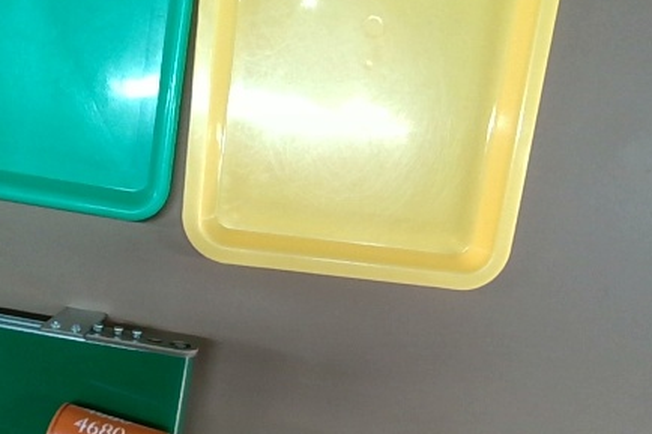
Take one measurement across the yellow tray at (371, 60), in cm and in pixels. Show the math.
Physical size ~ 26.3 cm
Opposite edges: (194, 82), (535, 111)
Apparent size = sqrt((535 - 194)**2 + (111 - 82)**2) = 342 px
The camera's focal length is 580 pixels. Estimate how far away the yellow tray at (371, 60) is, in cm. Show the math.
Distance from the camera = focal length * physical size / apparent size = 580 * 26.3 / 342 = 44.6 cm
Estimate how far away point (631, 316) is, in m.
0.52
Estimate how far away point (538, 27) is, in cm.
43.6
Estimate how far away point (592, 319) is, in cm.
51.4
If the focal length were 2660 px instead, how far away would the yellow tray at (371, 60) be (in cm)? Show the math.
Distance from the camera = focal length * physical size / apparent size = 2660 * 26.3 / 342 = 204.6 cm
